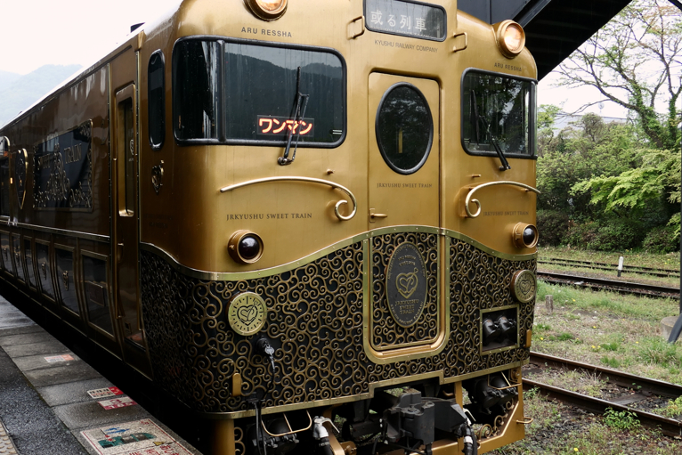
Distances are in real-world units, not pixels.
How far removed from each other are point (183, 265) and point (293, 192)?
73 cm

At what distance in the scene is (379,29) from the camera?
3.95 metres

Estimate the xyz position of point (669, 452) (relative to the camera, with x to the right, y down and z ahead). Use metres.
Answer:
(2.70, 1.85, 5.44)

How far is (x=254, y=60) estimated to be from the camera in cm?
356

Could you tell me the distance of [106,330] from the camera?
16.0 feet

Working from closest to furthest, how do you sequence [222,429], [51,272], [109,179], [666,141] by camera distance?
[222,429]
[109,179]
[51,272]
[666,141]

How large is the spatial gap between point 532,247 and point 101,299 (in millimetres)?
3273

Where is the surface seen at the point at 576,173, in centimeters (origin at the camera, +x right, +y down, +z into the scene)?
(892, -206, 2494)

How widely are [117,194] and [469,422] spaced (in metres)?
2.88

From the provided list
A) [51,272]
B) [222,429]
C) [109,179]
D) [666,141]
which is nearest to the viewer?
[222,429]

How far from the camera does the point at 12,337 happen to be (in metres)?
6.65

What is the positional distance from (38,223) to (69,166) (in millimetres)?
1522

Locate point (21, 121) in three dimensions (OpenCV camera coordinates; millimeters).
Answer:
(-3879, -1289, 7622)

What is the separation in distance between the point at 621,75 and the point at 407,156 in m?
22.0

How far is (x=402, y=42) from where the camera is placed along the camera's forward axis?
4.05 metres

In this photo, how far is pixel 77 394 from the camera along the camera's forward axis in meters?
4.60

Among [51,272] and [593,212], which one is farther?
[593,212]

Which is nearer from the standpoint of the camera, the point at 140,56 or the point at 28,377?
the point at 140,56

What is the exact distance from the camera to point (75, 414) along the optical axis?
4171 mm

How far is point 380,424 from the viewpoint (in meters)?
4.14

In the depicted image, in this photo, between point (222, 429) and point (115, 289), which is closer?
point (222, 429)

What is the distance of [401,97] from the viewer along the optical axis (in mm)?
4096

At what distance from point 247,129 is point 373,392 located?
1757 mm
